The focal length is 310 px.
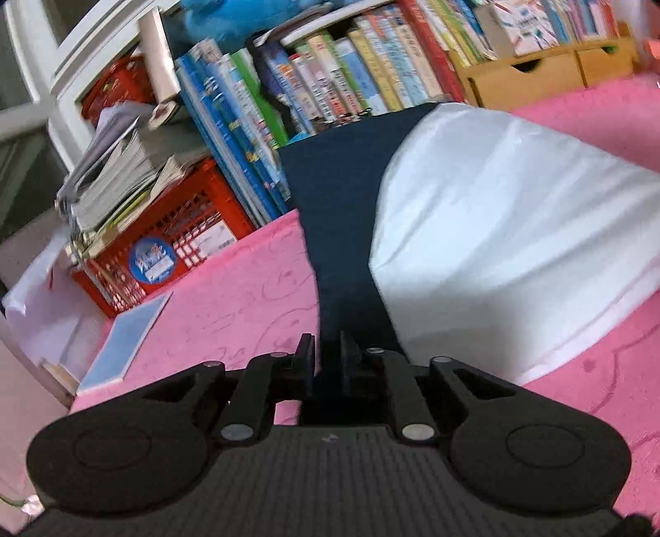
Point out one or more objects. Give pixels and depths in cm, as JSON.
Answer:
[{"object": "pale blue notebook", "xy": [128, 339], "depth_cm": 37.1}, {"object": "red crate", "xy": [165, 248], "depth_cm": 42.1}]

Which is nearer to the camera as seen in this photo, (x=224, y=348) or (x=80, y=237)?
(x=224, y=348)

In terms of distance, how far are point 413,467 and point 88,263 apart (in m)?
0.533

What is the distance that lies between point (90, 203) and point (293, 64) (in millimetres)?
350

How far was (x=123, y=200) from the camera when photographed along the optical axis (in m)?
0.340

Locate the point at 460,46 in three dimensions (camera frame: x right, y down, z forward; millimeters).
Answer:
(208, -351, 364)

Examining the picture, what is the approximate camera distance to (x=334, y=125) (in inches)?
15.55

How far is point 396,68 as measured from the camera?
1.203 feet

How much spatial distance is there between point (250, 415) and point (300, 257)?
246mm

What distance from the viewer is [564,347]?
0.101 m

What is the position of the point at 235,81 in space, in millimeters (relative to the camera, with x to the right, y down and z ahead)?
(-122, -243, 338)

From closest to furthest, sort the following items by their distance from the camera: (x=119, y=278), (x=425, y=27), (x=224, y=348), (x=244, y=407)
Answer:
(x=244, y=407)
(x=224, y=348)
(x=425, y=27)
(x=119, y=278)

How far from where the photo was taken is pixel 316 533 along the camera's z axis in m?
0.033

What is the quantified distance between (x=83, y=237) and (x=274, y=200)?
1.041 feet

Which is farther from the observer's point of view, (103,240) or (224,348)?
(103,240)

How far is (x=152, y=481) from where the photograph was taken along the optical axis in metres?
0.039

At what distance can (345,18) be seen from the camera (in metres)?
0.329

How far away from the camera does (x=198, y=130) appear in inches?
13.78
